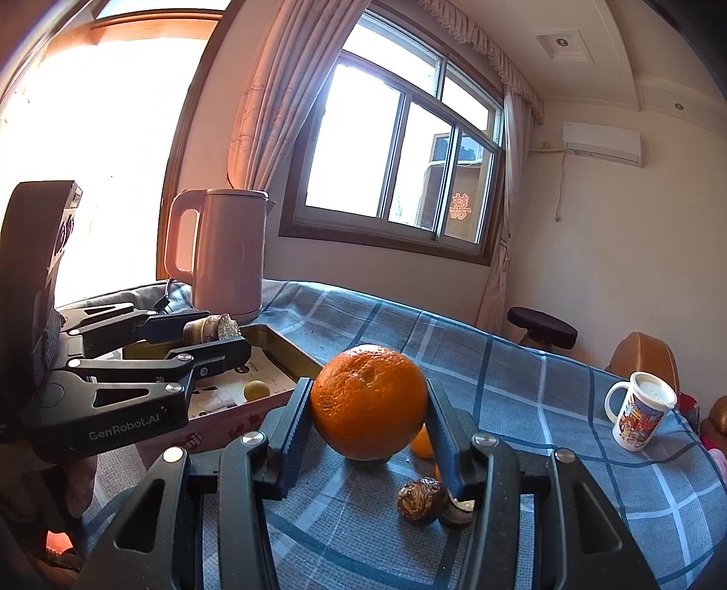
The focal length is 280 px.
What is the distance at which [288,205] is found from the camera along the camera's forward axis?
1146 mm

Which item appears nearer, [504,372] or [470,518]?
[470,518]

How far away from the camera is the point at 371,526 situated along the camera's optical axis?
15.9cm

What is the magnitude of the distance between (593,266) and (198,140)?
2.716 meters

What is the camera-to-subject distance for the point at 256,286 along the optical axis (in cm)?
47.4

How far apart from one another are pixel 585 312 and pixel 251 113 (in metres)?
2.591

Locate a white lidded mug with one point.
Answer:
[638,411]

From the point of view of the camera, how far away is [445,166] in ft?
5.646

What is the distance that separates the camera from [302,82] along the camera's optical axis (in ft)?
2.726

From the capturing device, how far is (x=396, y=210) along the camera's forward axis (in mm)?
1639

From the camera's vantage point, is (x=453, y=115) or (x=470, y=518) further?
(x=453, y=115)

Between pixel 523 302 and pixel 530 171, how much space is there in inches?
49.90

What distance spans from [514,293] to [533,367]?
224.3cm

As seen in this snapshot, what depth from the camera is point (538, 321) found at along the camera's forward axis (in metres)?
1.745

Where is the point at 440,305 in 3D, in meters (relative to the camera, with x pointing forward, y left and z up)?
(2.028, -0.548, 0.056)

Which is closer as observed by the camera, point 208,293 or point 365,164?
point 208,293

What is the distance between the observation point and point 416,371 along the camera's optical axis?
4.04 inches

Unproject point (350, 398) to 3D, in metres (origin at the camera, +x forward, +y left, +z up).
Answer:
(0.092, 0.006, -0.029)
